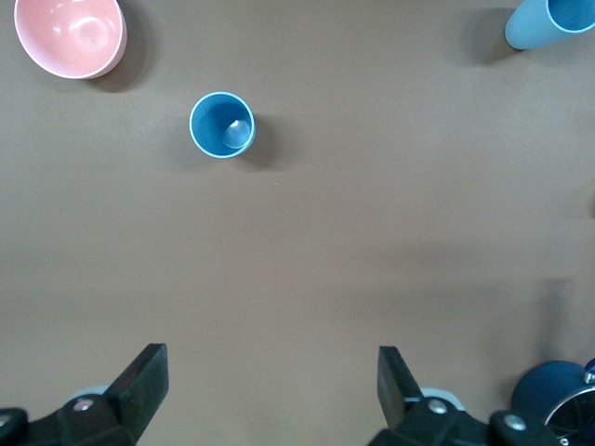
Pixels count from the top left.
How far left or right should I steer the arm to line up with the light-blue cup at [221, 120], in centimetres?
10 left
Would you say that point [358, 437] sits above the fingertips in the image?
no
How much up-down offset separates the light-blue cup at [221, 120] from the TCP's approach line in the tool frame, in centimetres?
17 up
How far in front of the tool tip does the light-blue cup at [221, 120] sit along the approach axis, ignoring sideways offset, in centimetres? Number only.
38
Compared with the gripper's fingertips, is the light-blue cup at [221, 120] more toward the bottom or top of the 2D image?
top
